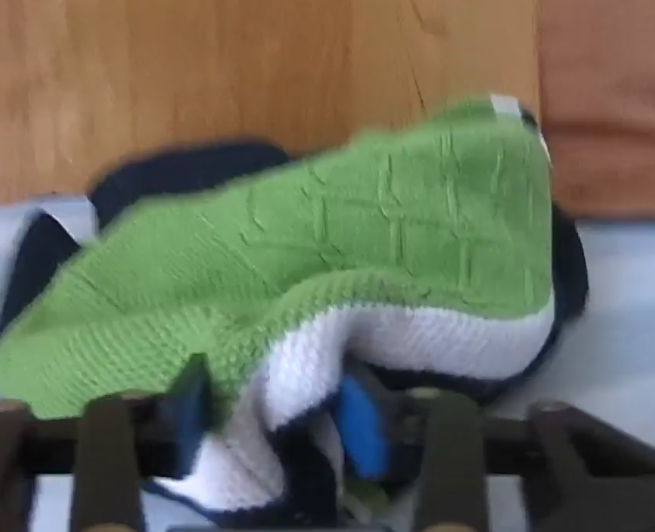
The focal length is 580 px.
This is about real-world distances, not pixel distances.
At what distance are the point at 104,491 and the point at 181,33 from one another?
1.478 ft

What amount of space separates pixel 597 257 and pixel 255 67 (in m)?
0.327

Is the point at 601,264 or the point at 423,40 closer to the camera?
the point at 601,264

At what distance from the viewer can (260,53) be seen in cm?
47.4

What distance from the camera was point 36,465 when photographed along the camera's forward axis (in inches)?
3.40

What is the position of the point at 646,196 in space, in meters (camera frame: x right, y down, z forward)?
(0.327, -0.066, 0.526)

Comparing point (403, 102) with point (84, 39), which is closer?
point (84, 39)

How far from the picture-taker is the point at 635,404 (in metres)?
0.280

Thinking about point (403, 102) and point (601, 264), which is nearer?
point (601, 264)

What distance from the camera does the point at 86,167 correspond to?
0.475m

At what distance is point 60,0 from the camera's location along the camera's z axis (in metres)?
0.404

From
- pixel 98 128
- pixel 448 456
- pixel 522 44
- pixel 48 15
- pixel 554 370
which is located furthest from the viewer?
pixel 522 44

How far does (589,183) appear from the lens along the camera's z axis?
547mm

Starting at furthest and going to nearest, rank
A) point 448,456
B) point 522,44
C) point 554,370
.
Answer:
point 522,44, point 554,370, point 448,456

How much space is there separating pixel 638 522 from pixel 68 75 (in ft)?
1.625

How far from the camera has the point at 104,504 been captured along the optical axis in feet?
0.216

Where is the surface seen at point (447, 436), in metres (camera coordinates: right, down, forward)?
(0.019, 0.027, 0.088)

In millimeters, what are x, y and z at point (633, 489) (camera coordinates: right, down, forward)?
(42, 31, 67)

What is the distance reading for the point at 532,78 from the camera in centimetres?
53.6

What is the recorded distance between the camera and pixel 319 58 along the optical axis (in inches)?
19.25

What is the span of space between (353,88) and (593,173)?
0.902 ft

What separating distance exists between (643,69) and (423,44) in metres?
0.286

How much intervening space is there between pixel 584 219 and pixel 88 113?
0.446 metres
